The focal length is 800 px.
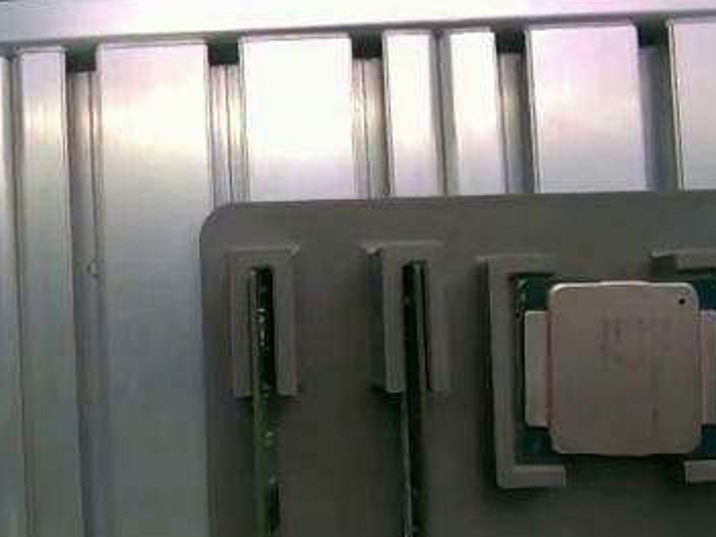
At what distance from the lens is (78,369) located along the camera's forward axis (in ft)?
0.685

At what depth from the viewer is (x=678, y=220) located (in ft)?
0.738

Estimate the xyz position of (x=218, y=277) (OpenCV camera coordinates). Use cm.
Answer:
(-3.7, 0.2, 21.0)

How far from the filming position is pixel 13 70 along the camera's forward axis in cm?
21.5

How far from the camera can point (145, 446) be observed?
0.682 feet

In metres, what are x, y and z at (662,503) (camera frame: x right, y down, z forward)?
(0.079, 0.062, 0.217)

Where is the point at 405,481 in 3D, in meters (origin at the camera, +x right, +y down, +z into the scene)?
(0.012, 0.054, 0.204)

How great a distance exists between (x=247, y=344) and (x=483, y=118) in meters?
0.093

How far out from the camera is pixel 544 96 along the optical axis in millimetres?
230

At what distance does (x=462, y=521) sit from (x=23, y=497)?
0.117 meters

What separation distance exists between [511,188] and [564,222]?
0.017 m

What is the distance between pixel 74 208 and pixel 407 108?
96mm

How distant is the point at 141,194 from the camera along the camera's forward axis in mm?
214

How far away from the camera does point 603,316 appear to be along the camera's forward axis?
0.675 ft

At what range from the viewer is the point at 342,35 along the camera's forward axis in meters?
0.226

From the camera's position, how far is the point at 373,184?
0.224 m

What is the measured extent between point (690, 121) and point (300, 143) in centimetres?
10.8
